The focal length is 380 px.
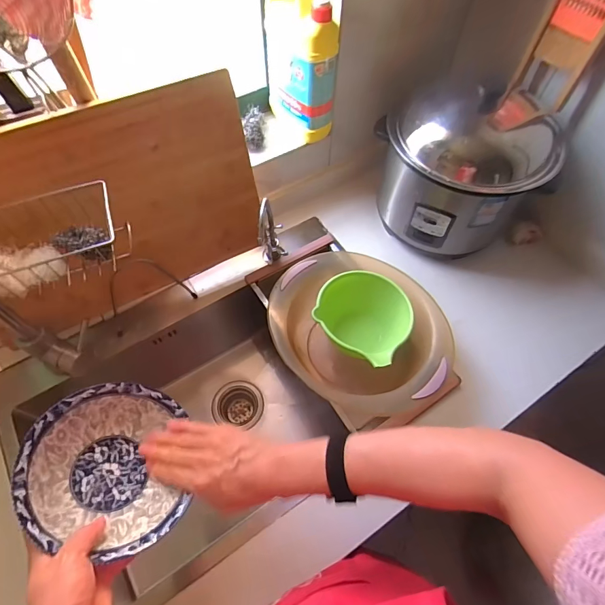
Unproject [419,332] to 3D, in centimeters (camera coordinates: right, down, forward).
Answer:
(19.9, 5.1, 65.2)

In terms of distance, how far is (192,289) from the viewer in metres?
0.75

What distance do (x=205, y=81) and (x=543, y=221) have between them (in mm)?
758

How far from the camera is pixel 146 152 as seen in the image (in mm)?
538

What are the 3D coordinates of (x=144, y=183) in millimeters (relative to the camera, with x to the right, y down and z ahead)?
(-231, -173, 562)

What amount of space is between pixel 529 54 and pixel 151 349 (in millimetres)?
906

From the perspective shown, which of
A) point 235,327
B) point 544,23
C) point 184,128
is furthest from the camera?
point 235,327

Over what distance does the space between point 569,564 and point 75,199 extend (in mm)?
608

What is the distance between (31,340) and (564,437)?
1335mm

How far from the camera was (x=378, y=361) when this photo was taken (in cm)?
58.0

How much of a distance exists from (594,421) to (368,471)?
37.01 inches

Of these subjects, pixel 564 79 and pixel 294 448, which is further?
pixel 564 79

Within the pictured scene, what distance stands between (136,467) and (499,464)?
397 mm

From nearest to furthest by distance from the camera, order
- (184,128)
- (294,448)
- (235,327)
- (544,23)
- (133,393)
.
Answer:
(294,448), (133,393), (184,128), (544,23), (235,327)

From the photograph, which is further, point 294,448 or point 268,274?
point 268,274

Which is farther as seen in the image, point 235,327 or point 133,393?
point 235,327

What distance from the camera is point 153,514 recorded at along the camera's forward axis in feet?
1.41

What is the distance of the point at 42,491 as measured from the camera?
1.302 feet

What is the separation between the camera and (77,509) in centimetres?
41.7

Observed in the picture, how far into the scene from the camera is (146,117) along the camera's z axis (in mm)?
509

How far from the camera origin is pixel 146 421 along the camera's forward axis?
0.49 metres

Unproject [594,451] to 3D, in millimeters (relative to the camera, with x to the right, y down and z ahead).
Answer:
(792, 403, 1042)

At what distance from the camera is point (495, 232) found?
0.78 m
